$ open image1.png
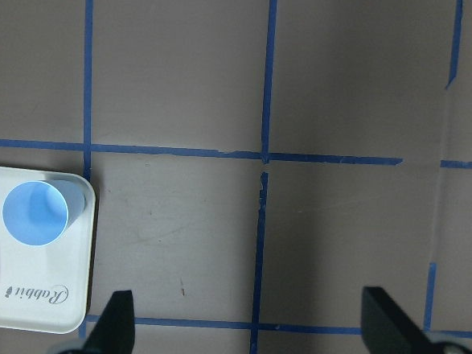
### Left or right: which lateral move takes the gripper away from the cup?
right

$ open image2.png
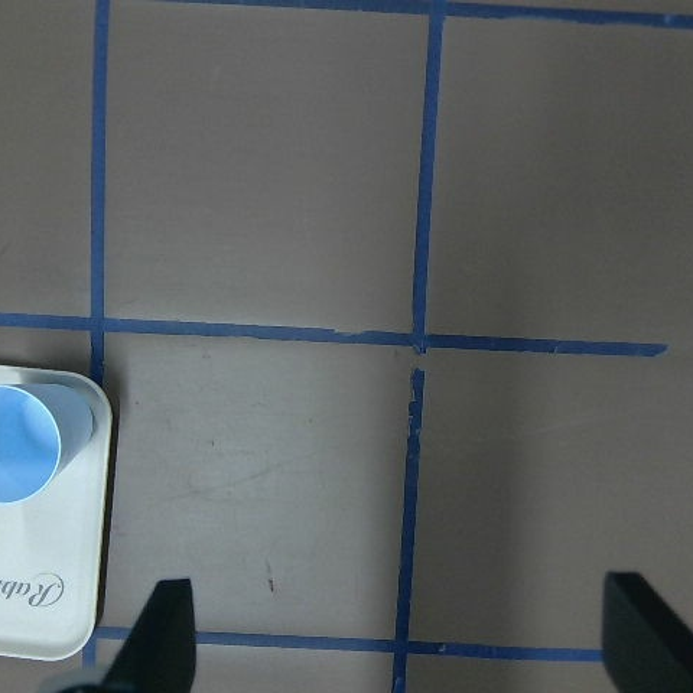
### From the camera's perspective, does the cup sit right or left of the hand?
left

